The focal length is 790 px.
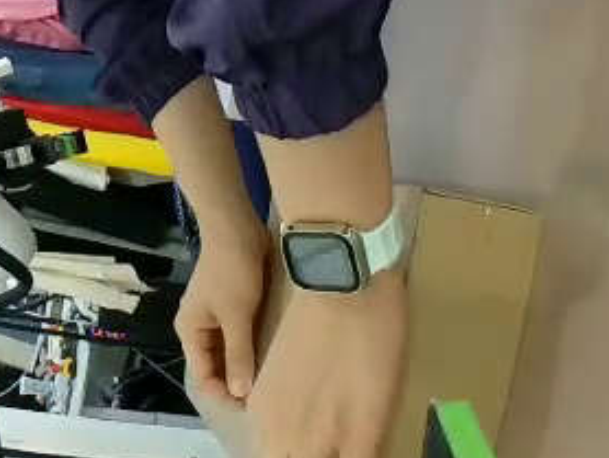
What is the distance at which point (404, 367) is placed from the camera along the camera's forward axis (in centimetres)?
40.9

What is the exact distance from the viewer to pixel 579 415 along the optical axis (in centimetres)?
40.0

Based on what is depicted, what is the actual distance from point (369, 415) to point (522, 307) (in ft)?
0.38

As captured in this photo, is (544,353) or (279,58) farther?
(544,353)

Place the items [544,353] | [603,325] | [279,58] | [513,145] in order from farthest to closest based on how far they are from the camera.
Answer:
1. [513,145]
2. [544,353]
3. [603,325]
4. [279,58]

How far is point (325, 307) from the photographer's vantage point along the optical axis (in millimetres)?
412

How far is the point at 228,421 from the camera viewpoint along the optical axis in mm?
924

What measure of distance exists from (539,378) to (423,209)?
0.12 m

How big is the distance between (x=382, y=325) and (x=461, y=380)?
0.08m

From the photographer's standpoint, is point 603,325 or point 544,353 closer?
point 603,325

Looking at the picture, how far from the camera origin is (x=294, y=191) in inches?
14.99

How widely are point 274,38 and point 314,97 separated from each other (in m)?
0.03

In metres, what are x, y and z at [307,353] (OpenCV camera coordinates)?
(0.002, 0.066, 0.420)

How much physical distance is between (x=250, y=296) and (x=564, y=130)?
301mm

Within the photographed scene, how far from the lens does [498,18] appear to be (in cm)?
52.0

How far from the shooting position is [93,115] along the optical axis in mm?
1965

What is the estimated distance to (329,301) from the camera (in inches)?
16.12

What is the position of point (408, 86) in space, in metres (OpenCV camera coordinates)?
(0.086, -0.114, 0.634)

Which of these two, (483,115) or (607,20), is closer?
(607,20)

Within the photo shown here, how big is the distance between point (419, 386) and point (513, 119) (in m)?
0.18

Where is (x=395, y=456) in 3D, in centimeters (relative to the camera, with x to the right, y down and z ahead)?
(5.3, 12.9, 43.7)

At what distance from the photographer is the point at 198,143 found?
0.67 metres

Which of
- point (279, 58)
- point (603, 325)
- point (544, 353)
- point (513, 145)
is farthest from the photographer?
point (513, 145)
